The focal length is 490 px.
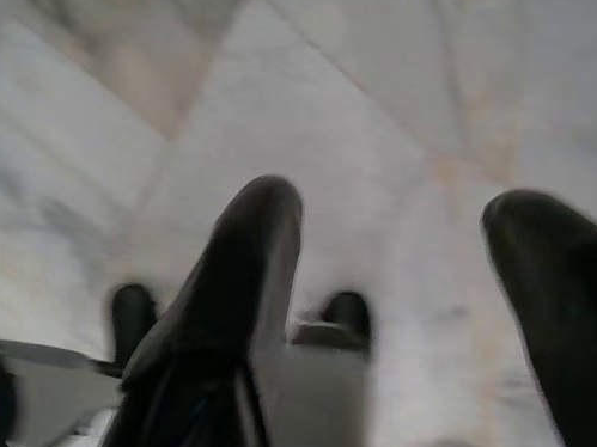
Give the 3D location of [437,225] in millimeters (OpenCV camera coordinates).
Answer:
(184, 2, 630)

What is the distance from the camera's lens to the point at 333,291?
648 millimetres

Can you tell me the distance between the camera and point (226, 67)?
2.205ft

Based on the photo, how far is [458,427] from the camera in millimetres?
626

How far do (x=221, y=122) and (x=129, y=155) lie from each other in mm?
140

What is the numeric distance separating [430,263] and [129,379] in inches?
23.26

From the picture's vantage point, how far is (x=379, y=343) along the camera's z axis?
2.098 feet

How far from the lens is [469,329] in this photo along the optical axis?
24.55 inches

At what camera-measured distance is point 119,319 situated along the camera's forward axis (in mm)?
648

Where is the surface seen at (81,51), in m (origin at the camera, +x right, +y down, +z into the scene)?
(-0.313, -0.249, 0.712)

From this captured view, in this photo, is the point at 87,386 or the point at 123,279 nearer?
the point at 87,386

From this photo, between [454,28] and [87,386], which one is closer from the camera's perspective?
[87,386]

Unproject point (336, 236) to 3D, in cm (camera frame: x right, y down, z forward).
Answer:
(5.3, 1.6, 64.8)

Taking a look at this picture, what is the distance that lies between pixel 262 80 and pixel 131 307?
354 millimetres

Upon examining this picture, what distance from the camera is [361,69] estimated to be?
64.6 centimetres

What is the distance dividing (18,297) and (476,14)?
29.61 inches

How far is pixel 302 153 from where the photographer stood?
2.154 ft

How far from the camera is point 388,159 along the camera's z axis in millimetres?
640

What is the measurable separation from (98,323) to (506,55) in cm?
67.0

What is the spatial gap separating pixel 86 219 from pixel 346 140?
1.258ft
